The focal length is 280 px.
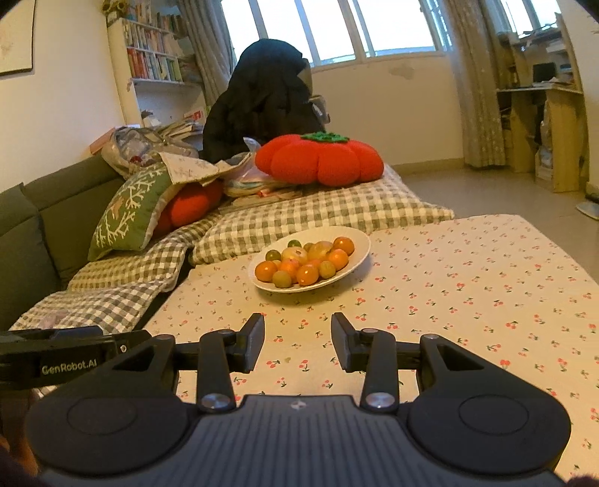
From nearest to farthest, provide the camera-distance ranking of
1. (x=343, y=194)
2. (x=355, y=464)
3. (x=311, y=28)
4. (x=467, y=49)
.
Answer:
(x=355, y=464) < (x=343, y=194) < (x=467, y=49) < (x=311, y=28)

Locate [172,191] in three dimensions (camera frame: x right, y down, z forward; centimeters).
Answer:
(-36.3, -18.3, 73.7)

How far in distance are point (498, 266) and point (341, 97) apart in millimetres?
2254

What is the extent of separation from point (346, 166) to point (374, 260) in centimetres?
29.1

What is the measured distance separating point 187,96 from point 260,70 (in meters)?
1.116

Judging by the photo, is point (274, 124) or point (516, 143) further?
point (516, 143)

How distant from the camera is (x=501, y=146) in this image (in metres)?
1.721

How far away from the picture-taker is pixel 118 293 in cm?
49.9

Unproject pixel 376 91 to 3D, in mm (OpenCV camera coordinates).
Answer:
(679, -1400, 2038)

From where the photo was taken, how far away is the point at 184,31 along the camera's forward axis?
170.2 cm

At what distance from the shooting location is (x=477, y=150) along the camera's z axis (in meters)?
1.834

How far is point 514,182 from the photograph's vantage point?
154.3 cm

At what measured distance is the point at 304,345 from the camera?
0.339m

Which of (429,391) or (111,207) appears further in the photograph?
(111,207)

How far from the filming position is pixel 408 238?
1.680 feet

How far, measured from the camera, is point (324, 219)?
595 millimetres

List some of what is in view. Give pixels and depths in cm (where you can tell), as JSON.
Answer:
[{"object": "fruits", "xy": [307, 260]}, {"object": "plate", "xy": [356, 244], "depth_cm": 47.5}]

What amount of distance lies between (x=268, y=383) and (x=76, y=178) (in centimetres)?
110.5
